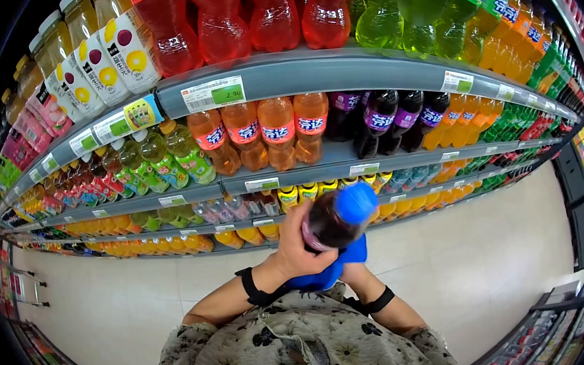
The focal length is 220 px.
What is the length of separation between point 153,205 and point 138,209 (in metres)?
0.093

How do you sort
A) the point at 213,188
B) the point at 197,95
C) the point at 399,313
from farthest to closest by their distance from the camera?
1. the point at 213,188
2. the point at 399,313
3. the point at 197,95

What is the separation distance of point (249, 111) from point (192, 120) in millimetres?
104

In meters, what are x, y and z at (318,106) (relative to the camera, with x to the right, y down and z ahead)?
(0.044, -0.130, 0.349)

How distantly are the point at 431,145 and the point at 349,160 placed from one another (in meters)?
0.252

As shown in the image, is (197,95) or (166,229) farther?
(166,229)

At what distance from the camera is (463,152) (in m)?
0.530

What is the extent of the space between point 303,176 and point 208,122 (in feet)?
1.317

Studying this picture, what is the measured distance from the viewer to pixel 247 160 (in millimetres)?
482

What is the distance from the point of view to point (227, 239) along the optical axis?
97.9 centimetres

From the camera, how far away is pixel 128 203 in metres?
0.528

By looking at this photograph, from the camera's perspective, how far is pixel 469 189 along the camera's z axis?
3.239 ft

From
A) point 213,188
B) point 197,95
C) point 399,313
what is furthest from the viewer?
point 213,188

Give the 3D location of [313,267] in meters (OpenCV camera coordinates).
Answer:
(0.032, 0.124, 0.298)

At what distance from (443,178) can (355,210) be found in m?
0.886

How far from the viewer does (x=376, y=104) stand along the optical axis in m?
0.358

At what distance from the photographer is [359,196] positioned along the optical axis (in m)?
0.156

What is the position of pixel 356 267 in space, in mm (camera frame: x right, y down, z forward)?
(110, 147, 339)

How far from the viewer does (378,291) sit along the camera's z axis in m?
0.338

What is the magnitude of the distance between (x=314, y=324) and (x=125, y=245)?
120.8cm

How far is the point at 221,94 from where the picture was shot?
245 millimetres

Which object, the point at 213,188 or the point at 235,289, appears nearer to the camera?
the point at 235,289
